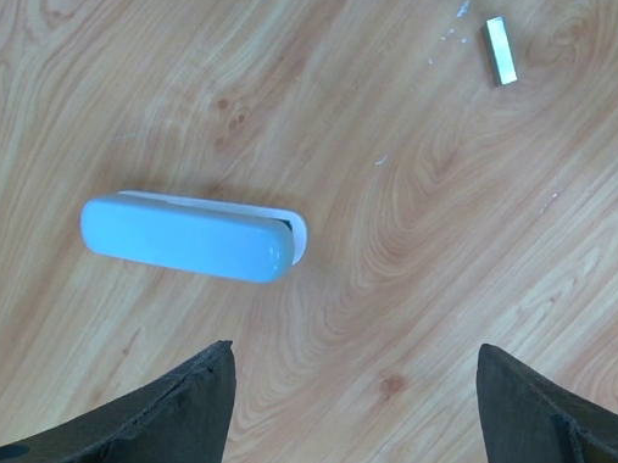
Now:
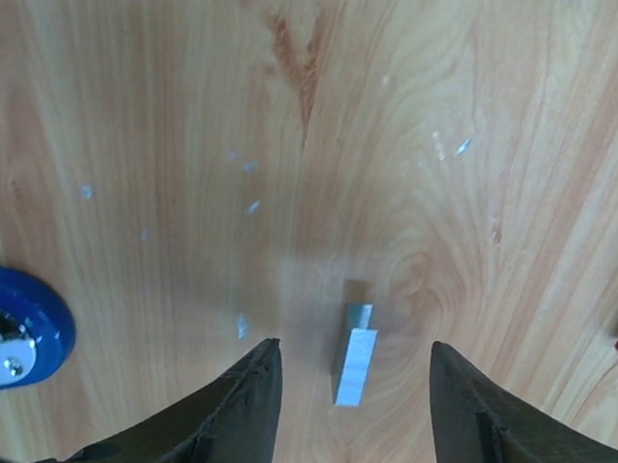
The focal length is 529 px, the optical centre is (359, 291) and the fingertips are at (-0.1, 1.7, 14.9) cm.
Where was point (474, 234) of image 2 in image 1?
[616, 23]
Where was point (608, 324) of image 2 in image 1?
out of view
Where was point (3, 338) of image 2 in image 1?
out of view
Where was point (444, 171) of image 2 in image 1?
out of view
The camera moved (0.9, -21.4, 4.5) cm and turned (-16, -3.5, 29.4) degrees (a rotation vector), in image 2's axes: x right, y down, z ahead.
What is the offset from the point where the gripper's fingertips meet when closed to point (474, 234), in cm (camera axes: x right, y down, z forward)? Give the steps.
In image 1: (616, 23)
Lens distortion: small
Corrected for the turn = (616, 23) rotated by (16, 3.5, -29.4) degrees = (469, -347)
Disparity in y = -347 - 234 = -581 px
Pixels from centre = -347 - 291 = -638 px
Depth = (focal length · move down - pixels from centre · move ahead) / disparity = (529 · (-21.4) - (-638) · 4.5) / (-581) = (-11320.6 - (-2871)) / (-581) = -8449.6 / (-581) = 14.5 cm
Right of the camera = (x - centre x) · depth / focal length = (474 - 359) · 14.5 / 529 = 3.2 cm
Down from the camera = (y - centre y) · depth / focal length = (234 - 291) · 14.5 / 529 = -1.6 cm
From the fingertips = (right, down, depth) - fingertips = (3.2, -1.6, 14.5) - (-0.1, 1.7, 14.9) = (3.3, -3.3, -0.4) cm
Would closing now pinch that exact spot? no
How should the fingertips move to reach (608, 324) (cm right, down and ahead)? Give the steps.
In image 1: out of view, so can't triangulate
Estimated depth ≈ 16.5 cm
Right of the camera = (x - centre x) · depth / focal length = (608 - 359) · 16.5 / 529 = 7.8 cm
Down from the camera = (y - centre y) · depth / focal length = (324 - 291) · 16.5 / 529 = 1.0 cm
From the fingertips = (right, down, depth) - fingertips = (7.8, 1.0, 16.5) - (-0.1, 1.7, 14.9) = (7.9, -0.7, 1.6) cm
Would closing now pinch that exact spot? no
